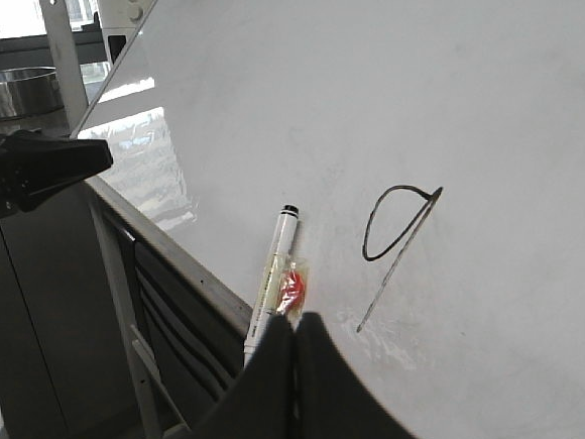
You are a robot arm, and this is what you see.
Prompt: Find a metal bowl and give the pixel.
Response: column 7, row 85

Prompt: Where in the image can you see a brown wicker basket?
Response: No brown wicker basket visible.

Prompt: Is it the case that the marker is closer to the camera than the surface at column 351, row 388? (Y/N)
Response: N.

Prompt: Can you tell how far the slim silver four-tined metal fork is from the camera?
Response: Not in view.

